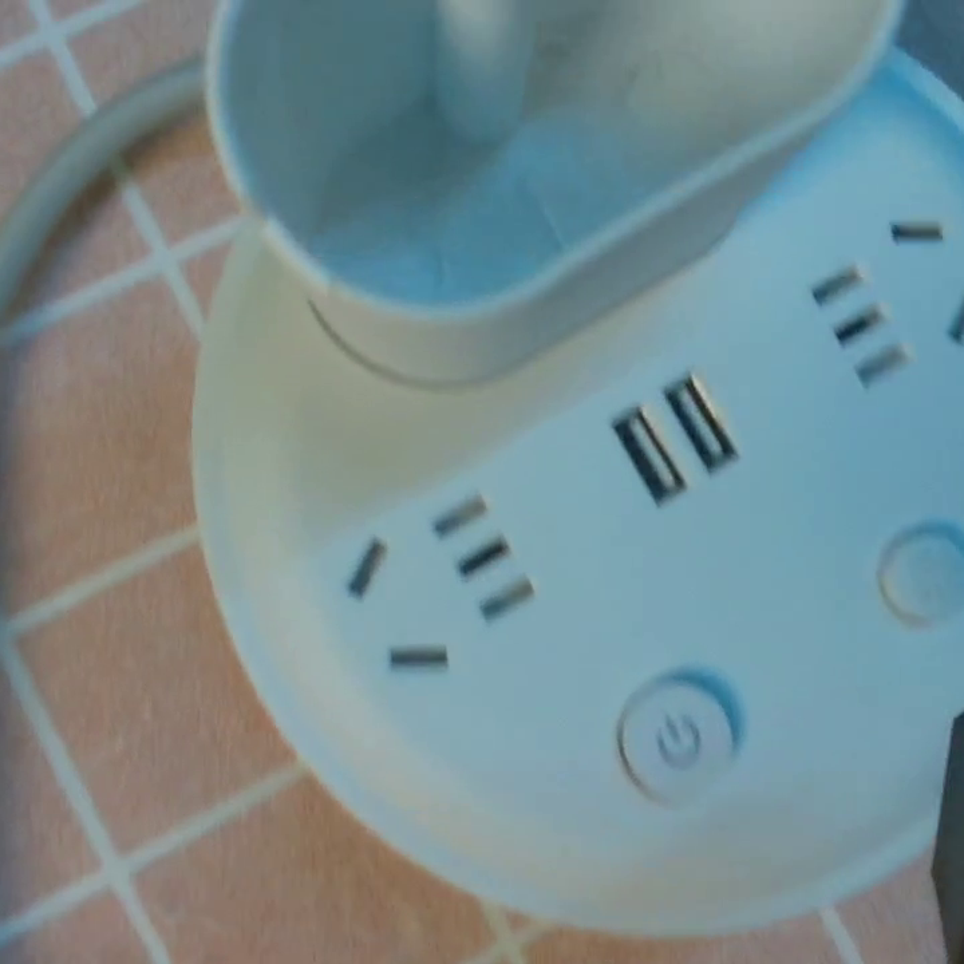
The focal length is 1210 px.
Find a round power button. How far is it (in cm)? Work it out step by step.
Location: (679, 735)
Edges: (654, 683), (698, 793)
Apparent size = sqrt((698 - 654)**2 + (793 - 683)**2) = 118 px
Real size ~ 1.6 cm
Distance from the camera = focal length * real size / apparent size = 1210 * 1.6 / 118 = 16.4 cm
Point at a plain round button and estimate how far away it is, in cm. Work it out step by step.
Location: (927, 572)
Edges: (914, 530), (942, 622)
Apparent size = sqrt((942 - 914)**2 + (622 - 530)**2) = 96 px
Real size ~ 1.4 cm
Distance from the camera = focal length * real size / apparent size = 1210 * 1.4 / 96 = 17.6 cm
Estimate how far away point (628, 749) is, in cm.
16.2
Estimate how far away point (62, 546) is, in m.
0.180
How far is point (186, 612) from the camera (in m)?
0.182
